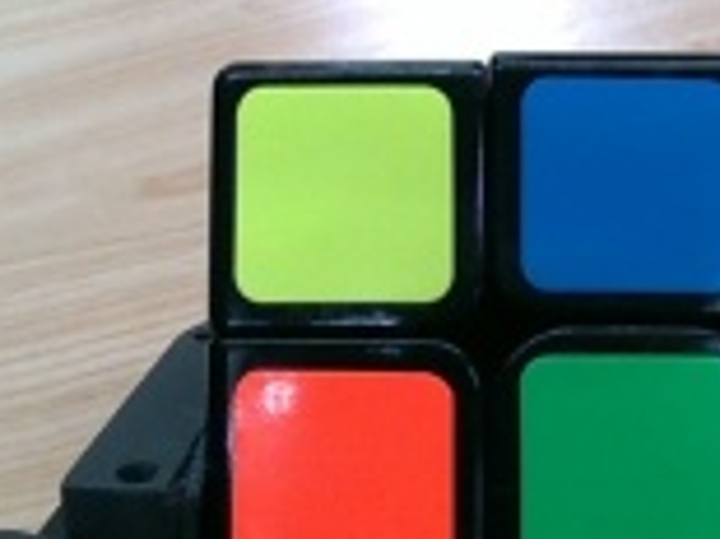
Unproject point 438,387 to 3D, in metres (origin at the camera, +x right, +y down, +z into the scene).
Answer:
(0.005, 0.008, 0.068)

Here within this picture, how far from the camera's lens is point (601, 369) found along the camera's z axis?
67mm

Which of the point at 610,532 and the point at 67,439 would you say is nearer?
the point at 610,532

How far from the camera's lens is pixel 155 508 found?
7.1 centimetres

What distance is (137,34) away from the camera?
0.241m

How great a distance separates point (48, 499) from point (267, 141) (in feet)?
0.336

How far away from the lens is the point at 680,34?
0.214 meters

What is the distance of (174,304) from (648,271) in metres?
0.125

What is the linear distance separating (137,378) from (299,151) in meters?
0.106

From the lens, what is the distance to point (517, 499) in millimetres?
67

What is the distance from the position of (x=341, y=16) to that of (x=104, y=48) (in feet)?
0.176

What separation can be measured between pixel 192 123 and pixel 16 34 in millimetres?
60

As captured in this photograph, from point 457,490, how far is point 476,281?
0.014m

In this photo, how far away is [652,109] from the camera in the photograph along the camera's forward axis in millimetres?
70

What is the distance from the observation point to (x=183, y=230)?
0.195 metres

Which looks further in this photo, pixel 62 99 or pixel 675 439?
pixel 62 99

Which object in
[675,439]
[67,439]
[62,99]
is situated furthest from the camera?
[62,99]

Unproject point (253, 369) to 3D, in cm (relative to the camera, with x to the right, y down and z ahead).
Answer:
(-0.7, 0.7, 7.3)

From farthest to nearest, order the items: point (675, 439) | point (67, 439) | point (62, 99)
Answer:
point (62, 99), point (67, 439), point (675, 439)

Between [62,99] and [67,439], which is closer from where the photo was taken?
[67,439]

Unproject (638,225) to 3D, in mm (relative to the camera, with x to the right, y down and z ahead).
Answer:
(19, -3, 69)

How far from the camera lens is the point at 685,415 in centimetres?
6.6

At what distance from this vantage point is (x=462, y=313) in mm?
69
